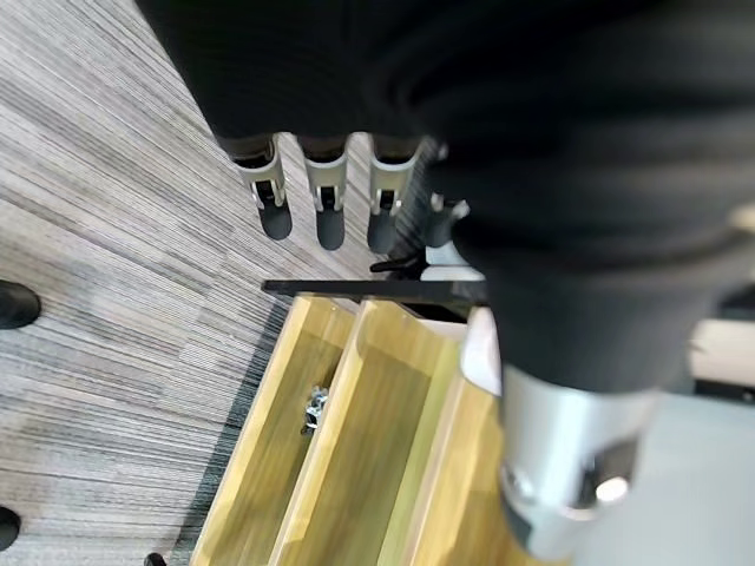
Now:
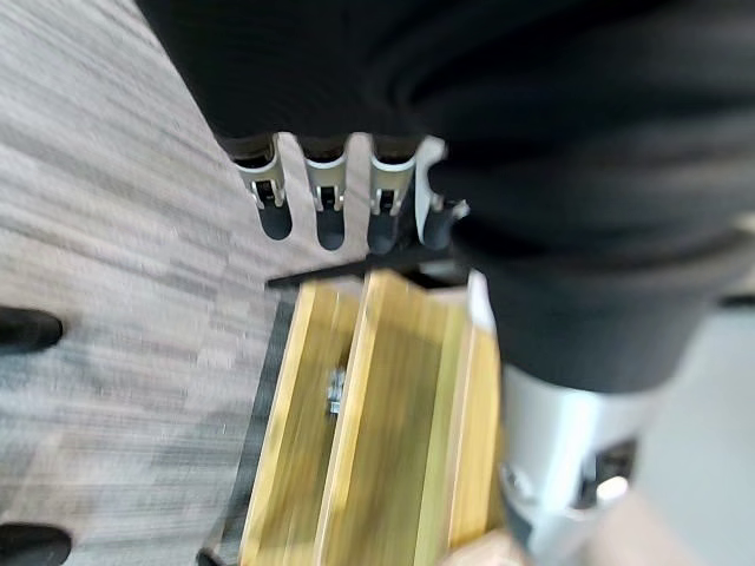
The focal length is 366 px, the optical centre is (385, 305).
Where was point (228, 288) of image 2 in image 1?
[222, 284]
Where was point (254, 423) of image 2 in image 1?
[227, 429]
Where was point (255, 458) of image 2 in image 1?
[222, 466]
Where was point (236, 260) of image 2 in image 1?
[234, 256]
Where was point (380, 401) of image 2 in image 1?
[359, 431]
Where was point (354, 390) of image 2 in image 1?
[333, 417]
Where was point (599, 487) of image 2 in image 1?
on the gripper
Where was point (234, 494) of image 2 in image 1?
[194, 502]
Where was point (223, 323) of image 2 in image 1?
[211, 320]
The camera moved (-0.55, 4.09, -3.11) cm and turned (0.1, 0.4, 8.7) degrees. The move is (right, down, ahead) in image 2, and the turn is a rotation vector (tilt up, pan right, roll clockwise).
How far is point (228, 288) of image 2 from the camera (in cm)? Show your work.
In image 1: (222, 284)
Lens distortion: small
Corrected for the turn = (222, 284) rotated by (-0.1, -0.4, -8.7) degrees = (218, 310)
Disparity in y = 310 − 288 = 22 px
Pixels from centre = 310 − 305 = 5 px
Depth = (focal length × move down − pixels from centre × move ahead) ÷ disparity = (366 × 4.09 − 5 × (-3.11)) ÷ 22 = (1496.94 − (-15.55)) ÷ 22 = 1512.49 ÷ 22 = 68.7 cm
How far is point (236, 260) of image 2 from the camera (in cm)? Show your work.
In image 1: (234, 256)
Lens distortion: small
Corrected for the turn = (234, 256) rotated by (-0.1, -0.4, -8.7) degrees = (225, 280)
Disparity in y = 280 − 260 = 20 px
Pixels from centre = 280 − 305 = -25 px
Depth = (focal length × move down − pixels from centre × move ahead) ÷ disparity = (366 × 4.09 − (-25) × (-3.11)) ÷ 20 = (1496.94 − 77.75) ÷ 20 = 1419.19 ÷ 20 = 71.0 cm
